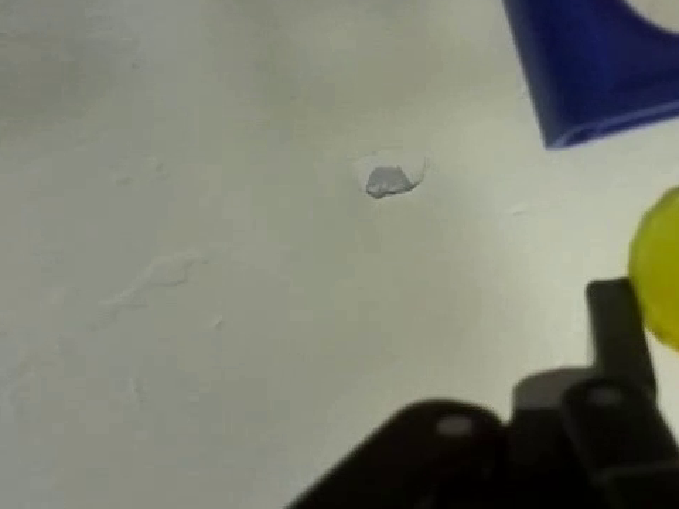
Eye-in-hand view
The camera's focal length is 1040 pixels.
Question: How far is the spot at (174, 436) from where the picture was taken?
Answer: Roughly 11 in.

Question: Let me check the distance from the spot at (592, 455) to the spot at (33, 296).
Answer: Estimated: 8 in.

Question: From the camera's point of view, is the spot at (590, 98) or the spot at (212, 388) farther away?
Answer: The spot at (212, 388).

